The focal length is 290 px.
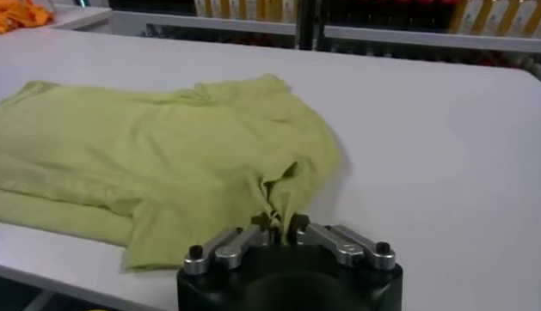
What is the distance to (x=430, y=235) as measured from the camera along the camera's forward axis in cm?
26.6

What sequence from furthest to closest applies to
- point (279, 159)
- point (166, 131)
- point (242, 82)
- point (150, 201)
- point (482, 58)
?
point (482, 58) > point (242, 82) > point (166, 131) > point (279, 159) > point (150, 201)

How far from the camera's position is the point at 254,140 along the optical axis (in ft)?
1.220

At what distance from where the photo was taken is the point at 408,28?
3.322 ft

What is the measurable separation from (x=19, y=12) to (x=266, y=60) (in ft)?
2.508

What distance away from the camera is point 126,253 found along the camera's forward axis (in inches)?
9.79

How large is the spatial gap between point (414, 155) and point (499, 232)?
0.399ft

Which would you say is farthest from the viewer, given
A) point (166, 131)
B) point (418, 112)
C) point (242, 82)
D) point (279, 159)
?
point (242, 82)

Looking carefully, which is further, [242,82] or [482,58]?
[482,58]

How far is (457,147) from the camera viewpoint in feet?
1.220

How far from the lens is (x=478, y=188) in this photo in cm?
31.4

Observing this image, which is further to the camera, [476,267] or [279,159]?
[279,159]

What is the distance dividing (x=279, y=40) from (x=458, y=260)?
121.8 cm

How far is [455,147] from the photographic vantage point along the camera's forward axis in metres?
0.372

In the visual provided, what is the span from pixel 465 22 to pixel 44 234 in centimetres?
123.3

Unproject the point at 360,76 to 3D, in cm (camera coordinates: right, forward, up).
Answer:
(17.3, 54.5, 15.2)

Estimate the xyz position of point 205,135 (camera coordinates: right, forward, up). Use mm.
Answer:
(-88, 385, 27)

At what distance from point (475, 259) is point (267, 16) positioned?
109.7 centimetres

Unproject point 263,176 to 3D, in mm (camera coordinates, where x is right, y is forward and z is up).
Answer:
(-7, 302, -22)

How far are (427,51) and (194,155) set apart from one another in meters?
1.210

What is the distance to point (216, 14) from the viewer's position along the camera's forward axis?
1153 millimetres

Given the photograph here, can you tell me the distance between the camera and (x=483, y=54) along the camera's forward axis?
111.3 cm

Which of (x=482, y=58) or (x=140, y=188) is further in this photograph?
(x=482, y=58)
